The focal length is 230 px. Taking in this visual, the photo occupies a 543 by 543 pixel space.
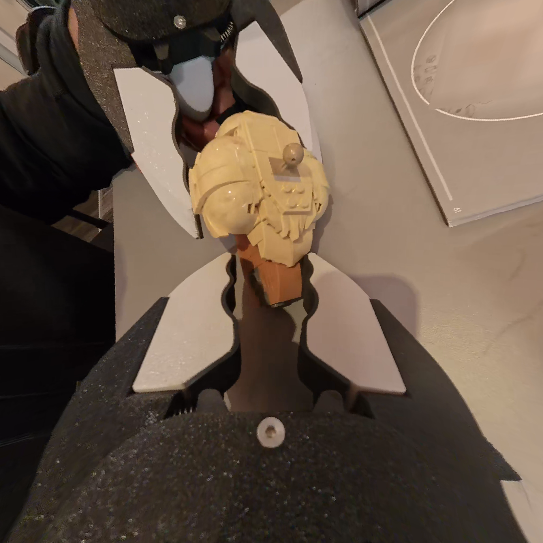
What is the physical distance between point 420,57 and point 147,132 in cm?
17.8

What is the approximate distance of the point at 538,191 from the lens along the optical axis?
110mm

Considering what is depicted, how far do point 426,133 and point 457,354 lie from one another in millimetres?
125

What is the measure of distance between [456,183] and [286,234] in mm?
97

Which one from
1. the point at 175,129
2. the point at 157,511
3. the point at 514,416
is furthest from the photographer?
the point at 175,129

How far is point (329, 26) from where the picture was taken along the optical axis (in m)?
0.203

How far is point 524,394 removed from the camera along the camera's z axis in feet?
0.318

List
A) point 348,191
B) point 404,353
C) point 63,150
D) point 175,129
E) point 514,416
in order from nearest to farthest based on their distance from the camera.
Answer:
point 404,353 → point 514,416 → point 175,129 → point 348,191 → point 63,150

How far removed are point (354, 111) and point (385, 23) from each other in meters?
0.069

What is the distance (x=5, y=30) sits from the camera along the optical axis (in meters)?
2.145

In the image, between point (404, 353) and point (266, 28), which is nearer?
point (404, 353)

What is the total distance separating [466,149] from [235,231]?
0.438 feet

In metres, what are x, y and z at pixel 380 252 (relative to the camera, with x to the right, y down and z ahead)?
(0.064, -0.011, 0.137)

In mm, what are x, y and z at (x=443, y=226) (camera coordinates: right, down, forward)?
(93, -24, 126)

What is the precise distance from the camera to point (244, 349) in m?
0.163

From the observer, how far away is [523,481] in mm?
91

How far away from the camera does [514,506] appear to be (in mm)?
91

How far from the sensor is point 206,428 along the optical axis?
5.0 centimetres

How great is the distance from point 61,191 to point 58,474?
14.83 inches

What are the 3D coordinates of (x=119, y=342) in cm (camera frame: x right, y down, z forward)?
(-4.8, 2.3, 7.3)

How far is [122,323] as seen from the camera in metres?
0.233

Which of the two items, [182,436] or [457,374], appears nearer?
[182,436]

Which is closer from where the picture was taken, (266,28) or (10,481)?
(266,28)
